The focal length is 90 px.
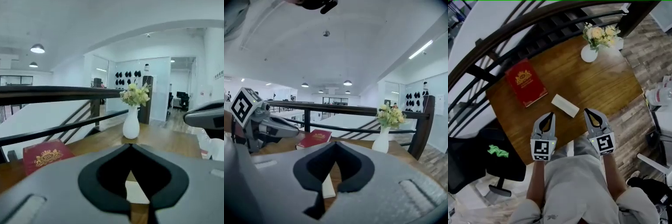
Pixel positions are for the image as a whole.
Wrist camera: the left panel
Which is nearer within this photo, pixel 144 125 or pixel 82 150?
pixel 82 150

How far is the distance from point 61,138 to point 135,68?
11.323 ft

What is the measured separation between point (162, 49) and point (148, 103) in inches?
102.66

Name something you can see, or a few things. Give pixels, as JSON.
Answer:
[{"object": "case", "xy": [136, 190]}]

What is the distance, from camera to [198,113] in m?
0.12

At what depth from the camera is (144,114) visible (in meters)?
1.41

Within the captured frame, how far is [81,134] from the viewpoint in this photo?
225.9 cm

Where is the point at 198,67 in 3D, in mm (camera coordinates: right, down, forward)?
(2643, -1343, 1813)

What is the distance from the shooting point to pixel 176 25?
80.5 centimetres

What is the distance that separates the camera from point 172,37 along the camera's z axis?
209.8 cm

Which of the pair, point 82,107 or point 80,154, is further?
point 82,107

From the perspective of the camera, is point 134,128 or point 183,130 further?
point 183,130

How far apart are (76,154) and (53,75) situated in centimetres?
577.6

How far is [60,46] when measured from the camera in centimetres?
320.0

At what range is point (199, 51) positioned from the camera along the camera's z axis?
5.430 feet

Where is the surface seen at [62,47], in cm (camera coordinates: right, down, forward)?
(-212.5, -255.4, 303.8)

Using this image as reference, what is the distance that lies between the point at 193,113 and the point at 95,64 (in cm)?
393.2

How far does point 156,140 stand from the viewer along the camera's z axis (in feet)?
1.64
